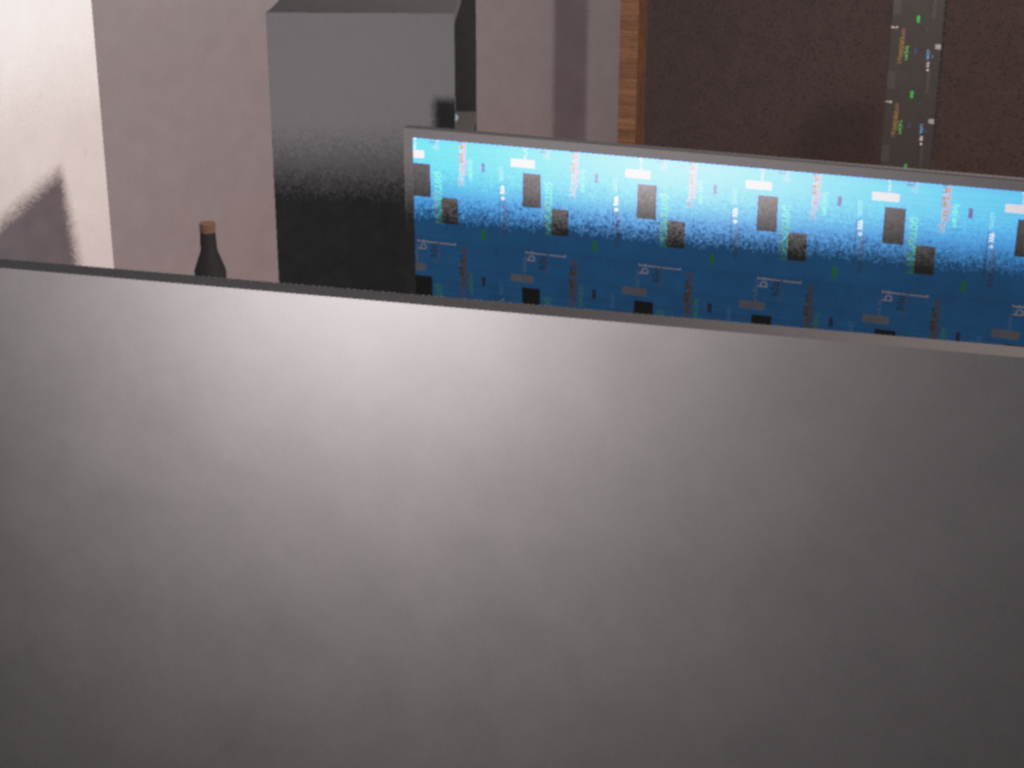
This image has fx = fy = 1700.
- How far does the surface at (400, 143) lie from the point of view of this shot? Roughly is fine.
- I'd say 1.6 m.
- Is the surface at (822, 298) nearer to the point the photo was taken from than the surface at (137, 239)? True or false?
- True.
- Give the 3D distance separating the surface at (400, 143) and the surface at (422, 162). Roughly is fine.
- Close to 0.1 m.
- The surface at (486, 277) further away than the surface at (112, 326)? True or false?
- True.
